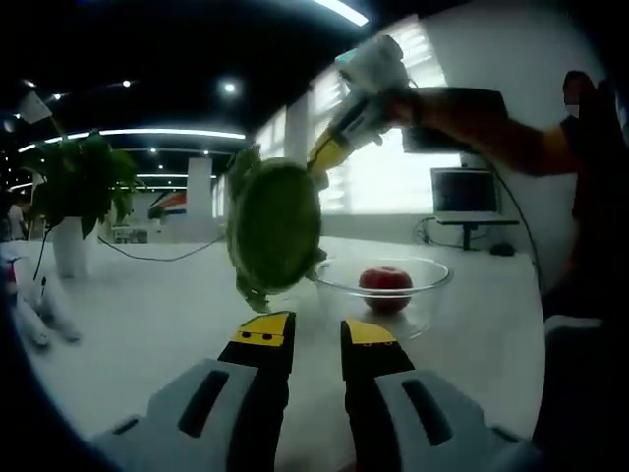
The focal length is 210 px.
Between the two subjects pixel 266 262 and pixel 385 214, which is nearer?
pixel 266 262

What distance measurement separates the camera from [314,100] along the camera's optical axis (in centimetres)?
234.9

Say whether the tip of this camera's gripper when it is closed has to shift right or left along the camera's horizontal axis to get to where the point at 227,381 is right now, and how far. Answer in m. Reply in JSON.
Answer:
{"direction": "left", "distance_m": 0.030}

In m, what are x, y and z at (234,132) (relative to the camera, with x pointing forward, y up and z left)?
(3.857, 2.056, 1.883)

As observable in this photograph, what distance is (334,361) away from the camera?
15.1 cm

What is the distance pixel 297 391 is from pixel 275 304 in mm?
173

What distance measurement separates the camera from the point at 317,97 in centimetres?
229.4

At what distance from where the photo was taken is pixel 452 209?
84.9 cm

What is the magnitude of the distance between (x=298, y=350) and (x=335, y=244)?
824mm

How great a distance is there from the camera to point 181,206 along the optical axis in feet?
15.284

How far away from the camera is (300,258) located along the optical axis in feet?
0.864

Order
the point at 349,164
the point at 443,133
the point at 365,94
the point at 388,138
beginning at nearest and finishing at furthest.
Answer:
the point at 365,94, the point at 443,133, the point at 388,138, the point at 349,164

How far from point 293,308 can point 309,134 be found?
8.314 ft

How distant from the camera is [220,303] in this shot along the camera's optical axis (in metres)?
0.262

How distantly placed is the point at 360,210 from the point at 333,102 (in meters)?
1.307

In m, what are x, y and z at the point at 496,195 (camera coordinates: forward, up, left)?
(0.751, 0.162, -0.868)

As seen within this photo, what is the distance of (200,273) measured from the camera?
0.397 meters

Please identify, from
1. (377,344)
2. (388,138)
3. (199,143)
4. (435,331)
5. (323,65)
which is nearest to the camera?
(377,344)

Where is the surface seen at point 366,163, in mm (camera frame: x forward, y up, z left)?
(1715, 555, -382)

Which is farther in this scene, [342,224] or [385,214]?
[342,224]

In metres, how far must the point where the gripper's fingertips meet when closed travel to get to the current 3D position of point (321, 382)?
0.064

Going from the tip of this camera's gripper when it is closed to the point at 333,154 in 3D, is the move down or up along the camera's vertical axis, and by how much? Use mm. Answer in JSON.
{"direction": "up", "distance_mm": 142}

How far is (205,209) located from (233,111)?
2471 mm

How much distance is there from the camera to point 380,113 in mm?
218

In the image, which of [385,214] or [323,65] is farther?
[323,65]

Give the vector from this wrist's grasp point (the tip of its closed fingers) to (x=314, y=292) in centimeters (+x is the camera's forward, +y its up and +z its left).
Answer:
(20.7, -5.6, 1.1)

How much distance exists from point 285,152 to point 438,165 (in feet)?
7.621
